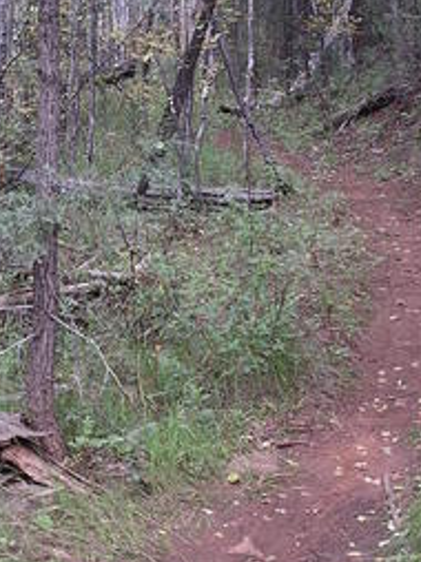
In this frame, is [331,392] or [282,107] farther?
[282,107]

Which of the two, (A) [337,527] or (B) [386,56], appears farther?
(B) [386,56]

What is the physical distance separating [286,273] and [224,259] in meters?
0.62

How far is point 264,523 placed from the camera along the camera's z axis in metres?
5.81

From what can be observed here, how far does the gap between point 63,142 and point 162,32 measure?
15.9 feet

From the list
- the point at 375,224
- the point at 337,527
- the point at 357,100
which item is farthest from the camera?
the point at 357,100

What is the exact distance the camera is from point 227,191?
1179 centimetres

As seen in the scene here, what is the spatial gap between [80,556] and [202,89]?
10618 millimetres

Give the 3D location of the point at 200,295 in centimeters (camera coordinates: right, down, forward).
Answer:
(-9, 12, 809)

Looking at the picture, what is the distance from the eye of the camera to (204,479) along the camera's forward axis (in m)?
6.28

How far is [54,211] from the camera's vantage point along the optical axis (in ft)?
18.4

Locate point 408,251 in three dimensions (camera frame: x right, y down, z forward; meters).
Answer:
(2.33, -0.35, 11.43)

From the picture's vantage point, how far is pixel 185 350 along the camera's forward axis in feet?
24.6

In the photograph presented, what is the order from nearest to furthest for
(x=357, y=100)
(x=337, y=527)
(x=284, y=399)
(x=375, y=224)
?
(x=337, y=527)
(x=284, y=399)
(x=375, y=224)
(x=357, y=100)

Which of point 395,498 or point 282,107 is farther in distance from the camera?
point 282,107

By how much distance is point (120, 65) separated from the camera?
1596cm

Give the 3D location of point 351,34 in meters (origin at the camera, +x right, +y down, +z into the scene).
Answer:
(3.33, -5.90, 23.05)

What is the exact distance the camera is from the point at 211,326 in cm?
764

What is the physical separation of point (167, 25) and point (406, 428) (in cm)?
1016

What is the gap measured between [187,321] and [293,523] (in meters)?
2.26

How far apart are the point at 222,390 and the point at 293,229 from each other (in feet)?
10.9

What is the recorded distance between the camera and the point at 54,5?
5565 mm

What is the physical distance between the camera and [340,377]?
7.87m
